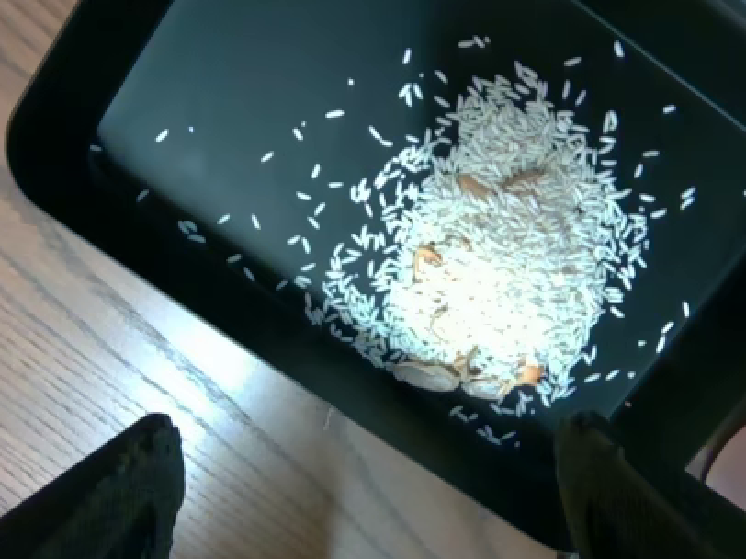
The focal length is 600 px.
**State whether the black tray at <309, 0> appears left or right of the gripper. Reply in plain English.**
For the black tray at <309, 0>, it's left.

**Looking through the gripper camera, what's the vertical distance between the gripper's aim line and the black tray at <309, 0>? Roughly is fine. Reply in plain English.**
Around 51 millimeters up, I think.

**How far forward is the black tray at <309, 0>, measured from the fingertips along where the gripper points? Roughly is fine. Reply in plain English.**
180 millimeters forward.

